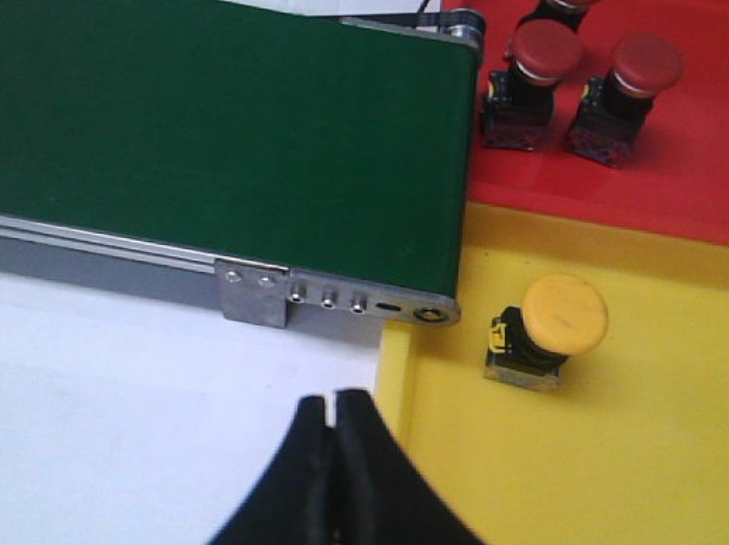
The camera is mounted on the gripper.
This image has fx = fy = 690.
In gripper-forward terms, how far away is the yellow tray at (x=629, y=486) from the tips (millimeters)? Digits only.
186
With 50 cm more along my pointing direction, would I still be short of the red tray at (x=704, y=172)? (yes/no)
no
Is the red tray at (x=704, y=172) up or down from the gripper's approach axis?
down
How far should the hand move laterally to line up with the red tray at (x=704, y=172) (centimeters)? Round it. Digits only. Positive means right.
23
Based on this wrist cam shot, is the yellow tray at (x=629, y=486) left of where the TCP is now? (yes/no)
no
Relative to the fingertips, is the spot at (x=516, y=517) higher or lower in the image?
lower
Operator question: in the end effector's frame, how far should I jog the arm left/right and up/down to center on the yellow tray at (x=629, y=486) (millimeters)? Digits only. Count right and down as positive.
(144, 155)
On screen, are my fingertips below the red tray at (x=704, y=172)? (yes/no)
yes
